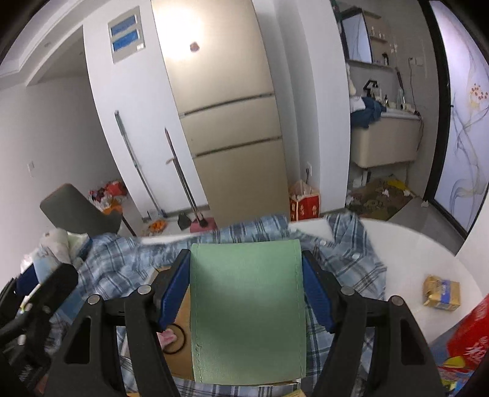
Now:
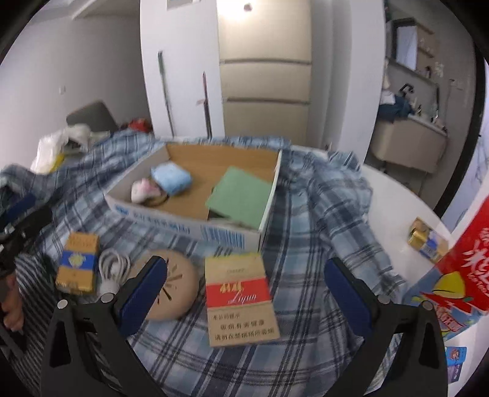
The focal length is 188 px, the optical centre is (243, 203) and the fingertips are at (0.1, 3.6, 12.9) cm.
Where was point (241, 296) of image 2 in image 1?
out of view
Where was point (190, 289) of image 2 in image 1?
out of view
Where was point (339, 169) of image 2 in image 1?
[352, 262]
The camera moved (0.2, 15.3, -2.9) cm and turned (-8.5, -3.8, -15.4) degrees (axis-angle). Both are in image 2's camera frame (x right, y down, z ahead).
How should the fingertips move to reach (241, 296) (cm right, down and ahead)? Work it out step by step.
Same point in image 1: out of view, so can't triangulate
Estimated depth ≈ 14.6 cm
Right of the camera ≈ -0.2 cm
Down from the camera ≈ 7.9 cm
From the fingertips = (right, down, depth) - fingertips = (-0.2, 7.9, 14.6) - (0.1, 3.6, 12.9) = (-0.3, 4.3, 1.7) cm
Is that point where the fingertips would close? no
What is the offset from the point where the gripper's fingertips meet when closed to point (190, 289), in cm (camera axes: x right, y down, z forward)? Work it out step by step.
Same point in image 1: out of view, so can't triangulate
Estimated depth ≈ 15.8 cm
Right of the camera ≈ -5.0 cm
Down from the camera ≈ 8.0 cm
From the fingertips = (right, down, depth) - fingertips = (-5.0, 8.0, 15.8) - (0.1, 3.6, 12.9) = (-5.1, 4.4, 2.9) cm
Is that point where the fingertips would close? no
